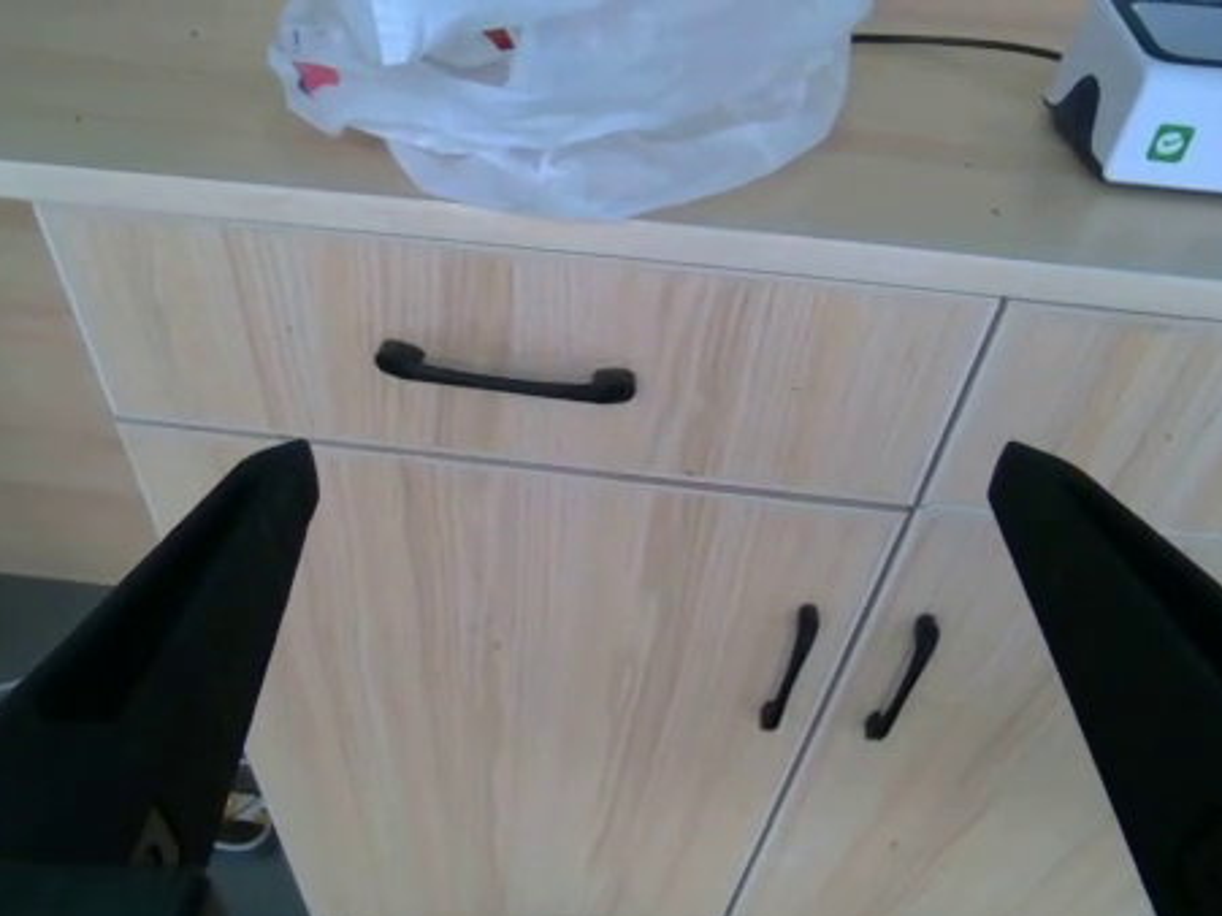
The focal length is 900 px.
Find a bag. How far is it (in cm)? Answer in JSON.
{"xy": [570, 96], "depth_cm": 35.6}
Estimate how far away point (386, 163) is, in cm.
41.7
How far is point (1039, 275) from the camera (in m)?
0.40
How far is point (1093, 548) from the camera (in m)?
0.10
